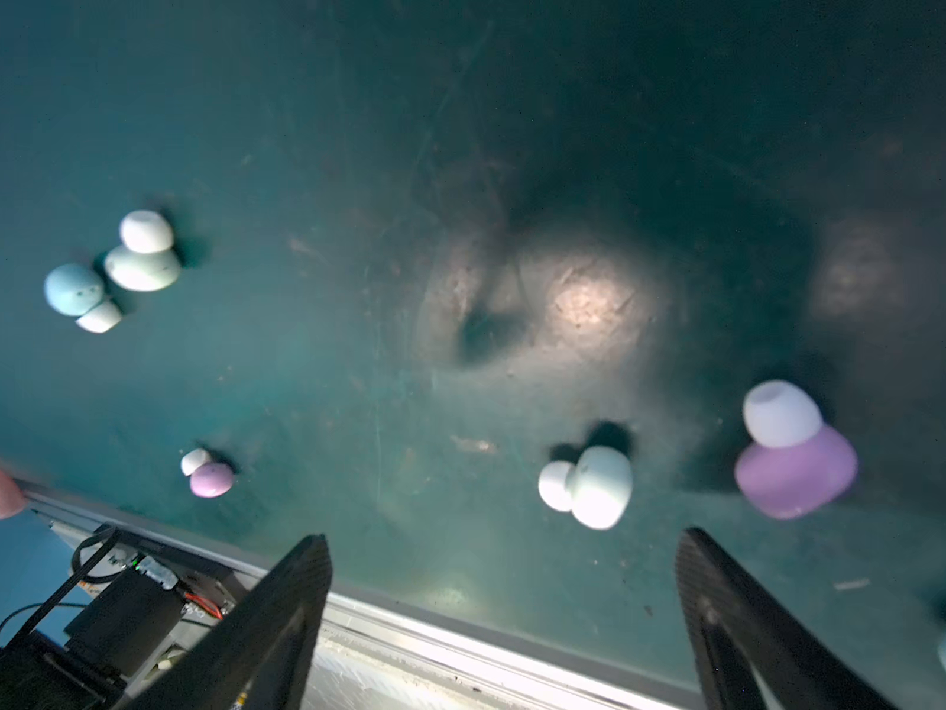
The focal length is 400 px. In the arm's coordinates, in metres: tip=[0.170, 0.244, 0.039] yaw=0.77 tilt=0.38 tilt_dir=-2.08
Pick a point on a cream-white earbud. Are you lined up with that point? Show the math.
Cream-white earbud: at (587, 486)
Going straight down, the gripper lands at: (528, 455)
Offset right in the image ≈ 0.018 m
Offset up in the image ≈ 0.010 m, ignoring height (the point only appears below the landing spot because of the viewpoint)
Image right, in the arm's axes = (cos(yaw), sin(yaw)) = (cos(0.77), sin(0.77)) = (0.718, 0.696)
Image up, in the arm's axes = (-sin(yaw), cos(yaw)) = (-0.696, 0.718)
Move = offset right * image right + offset up * image up = 0.018 * (0.718, 0.696) + 0.010 * (-0.696, 0.718) = (0.006, 0.020) m
New position = tip + move = (0.170, 0.244) + (0.006, 0.020) = (0.176, 0.264) m
Distance to move = sqrt(0.006^2 + 0.020^2) = 0.021 m
Lined up (within 0.02 m)? 0.021 >= 0.02, so no
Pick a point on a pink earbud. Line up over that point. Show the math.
Pink earbud: at (790, 460)
Going straight down, the gripper lands at: (528, 455)
Offset right in the image ≈ 0.054 m
Offset up in the image ≈ 0.034 m
Image right, in the arm's axes = (cos(yaw), sin(yaw)) = (cos(0.77), sin(0.77)) = (0.718, 0.696)
Image up, in the arm's axes = (-sin(yaw), cos(yaw)) = (-0.696, 0.718)
Move = offset right * image right + offset up * image up = 0.054 * (0.718, 0.696) + 0.034 * (-0.696, 0.718) = (0.015, 0.062) m
New position = tip + move = (0.170, 0.244) + (0.015, 0.062) = (0.185, 0.306) m
Distance to move = sqrt(0.015^2 + 0.062^2) = 0.064 m
Lined up before moving (within 0.02 m)? 0.064 >= 0.02, so no
